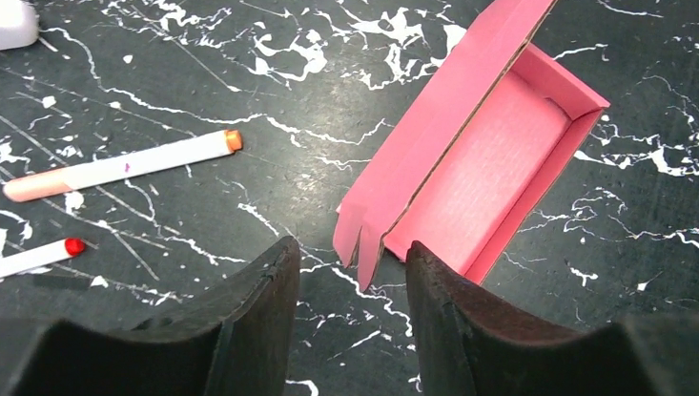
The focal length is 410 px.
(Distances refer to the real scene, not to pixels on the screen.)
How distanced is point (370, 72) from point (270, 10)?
0.067 m

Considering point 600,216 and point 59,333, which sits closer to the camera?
point 59,333

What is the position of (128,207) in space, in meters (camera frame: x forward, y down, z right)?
(0.225, 0.005, -0.120)

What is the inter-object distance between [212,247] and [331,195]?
2.77 inches

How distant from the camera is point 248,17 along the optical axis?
0.233 meters

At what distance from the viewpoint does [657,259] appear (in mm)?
229

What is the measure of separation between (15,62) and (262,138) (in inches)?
5.61

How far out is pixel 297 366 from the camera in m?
0.222

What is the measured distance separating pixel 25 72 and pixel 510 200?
0.277 m

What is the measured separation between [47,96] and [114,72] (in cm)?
3.9

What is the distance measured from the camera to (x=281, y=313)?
11.8 cm

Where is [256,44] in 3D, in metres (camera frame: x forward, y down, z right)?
(0.232, -0.086, -0.052)

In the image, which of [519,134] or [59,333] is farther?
[519,134]

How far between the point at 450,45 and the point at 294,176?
0.116m

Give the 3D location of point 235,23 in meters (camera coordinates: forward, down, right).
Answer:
(0.232, -0.098, -0.064)

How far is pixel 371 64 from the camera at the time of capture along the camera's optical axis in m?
0.233

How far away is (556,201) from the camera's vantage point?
230 millimetres

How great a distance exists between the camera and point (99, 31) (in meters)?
0.231

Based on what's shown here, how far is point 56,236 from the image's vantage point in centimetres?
22.3

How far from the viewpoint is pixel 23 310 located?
220mm
